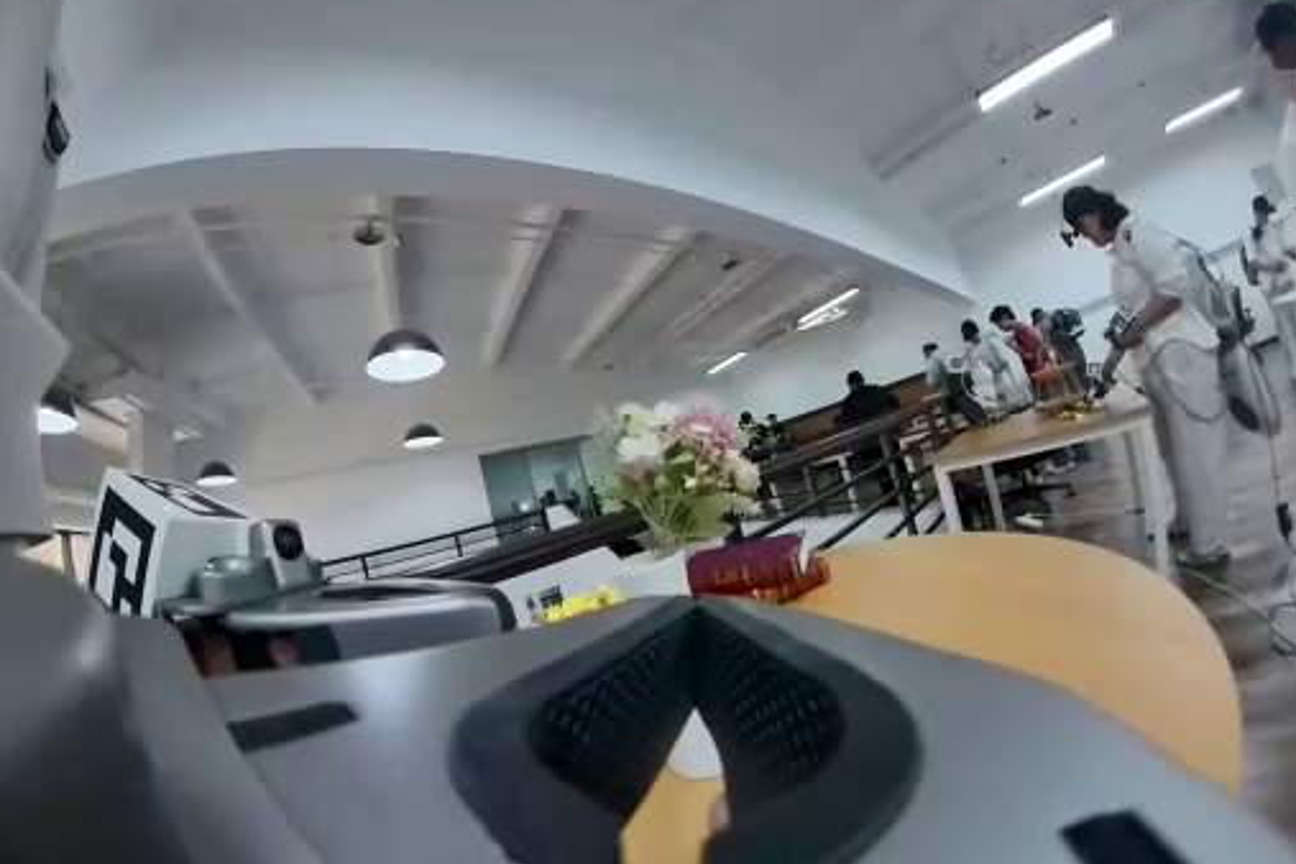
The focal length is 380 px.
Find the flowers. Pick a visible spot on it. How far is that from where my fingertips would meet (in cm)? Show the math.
Where the fingertips would meet: at (673, 590), depth ≈ 10.7 cm
Flowers: at (676, 456), depth ≈ 34.9 cm
Forward = object depth − fingertip depth = 34.9 − 10.7 = 24.2 cm
Right of the fingertips ≈ -1.2 cm
Down from the fingertips ≈ -1.0 cm
Straight-line distance = √(forward² + right² + down²) = √(24.2² + (-1.2)² + (-1.0)²) = 24.3 cm
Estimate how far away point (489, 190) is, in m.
1.110
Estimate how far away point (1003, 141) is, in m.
3.073
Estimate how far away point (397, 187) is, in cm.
93.7
